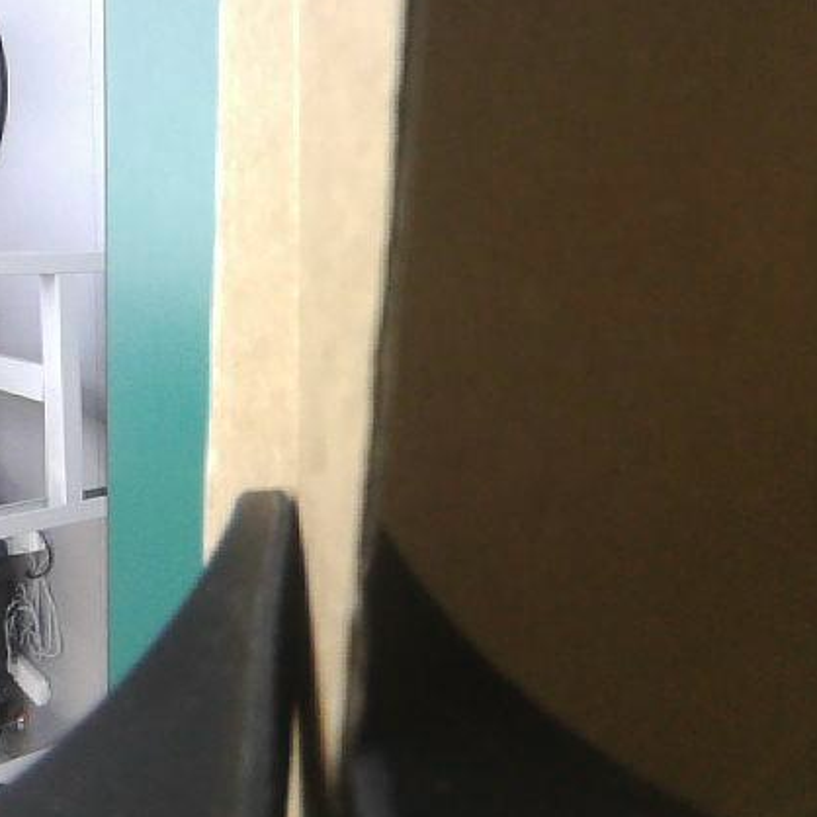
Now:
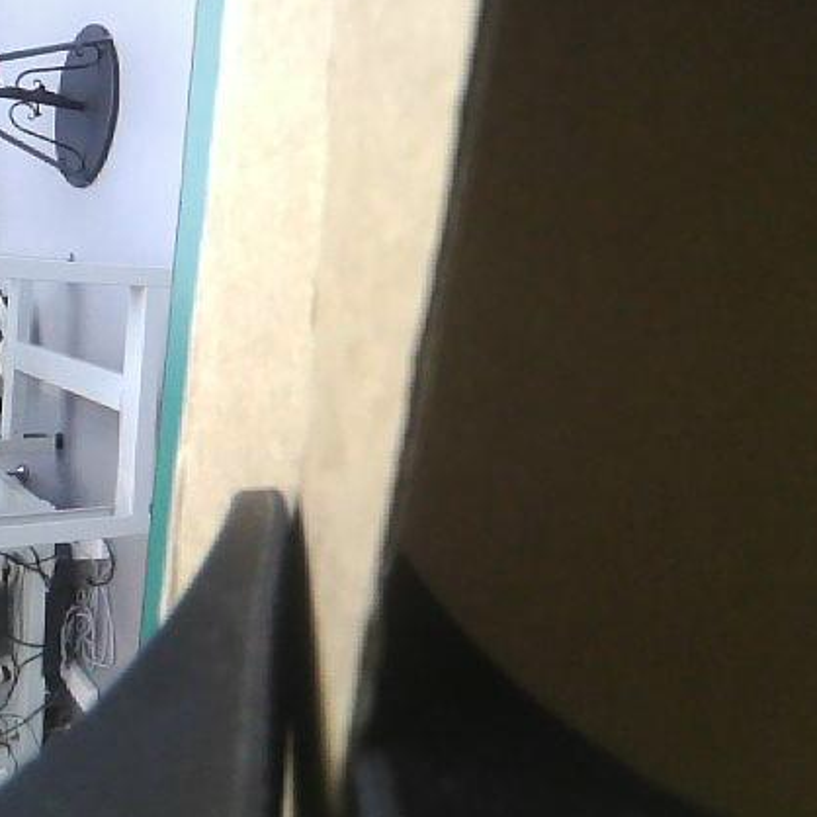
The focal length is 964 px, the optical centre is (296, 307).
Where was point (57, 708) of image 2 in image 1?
[7, 703]
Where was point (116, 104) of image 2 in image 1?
[4, 87]
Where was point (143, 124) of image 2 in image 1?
[36, 106]
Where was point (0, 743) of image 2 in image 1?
out of view
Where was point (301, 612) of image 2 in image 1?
on the gripper
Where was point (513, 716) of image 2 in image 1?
on the gripper
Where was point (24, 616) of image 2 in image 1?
out of view
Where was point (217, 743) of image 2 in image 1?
on the gripper
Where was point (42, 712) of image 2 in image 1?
out of view
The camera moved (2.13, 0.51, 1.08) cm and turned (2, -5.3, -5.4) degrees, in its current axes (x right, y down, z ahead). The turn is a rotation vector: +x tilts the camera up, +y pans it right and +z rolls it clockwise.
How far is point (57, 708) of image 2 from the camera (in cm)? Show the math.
Match in image 1: (7, 703)
Lens distortion: small
Corrected for the turn = (7, 703) rotated by (-2, 5.3, 5.4) degrees = (62, 708)
Parallax in x = 62 - 57 = 5 px, too small to triangulate
Depth ≈ 358.2 cm
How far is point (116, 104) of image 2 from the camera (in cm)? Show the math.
Match in image 1: (4, 87)
Lens distortion: small
Corrected for the turn = (4, 87) rotated by (-2, 5.3, 5.4) degrees = (120, 105)
Parallax in x = 120 - 116 = 4 px, too small to triangulate
Depth ≈ 322.6 cm
